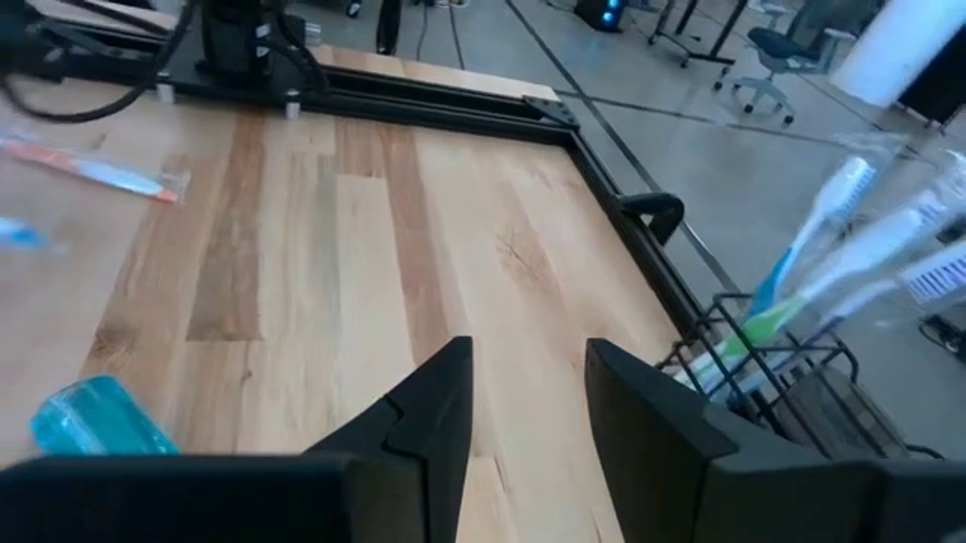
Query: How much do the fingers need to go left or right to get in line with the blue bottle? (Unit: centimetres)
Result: left 18.7 centimetres
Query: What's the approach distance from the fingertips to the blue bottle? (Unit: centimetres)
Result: 8.4 centimetres
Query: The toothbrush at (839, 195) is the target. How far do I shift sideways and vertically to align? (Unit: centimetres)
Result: right 17.5 centimetres, then up 0.4 centimetres
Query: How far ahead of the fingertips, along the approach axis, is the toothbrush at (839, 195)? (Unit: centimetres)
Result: 15.6 centimetres
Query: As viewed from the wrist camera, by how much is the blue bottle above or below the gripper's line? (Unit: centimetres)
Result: down 8.3 centimetres
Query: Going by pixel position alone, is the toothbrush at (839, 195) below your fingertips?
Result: no
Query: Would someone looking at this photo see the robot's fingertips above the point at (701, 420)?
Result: yes
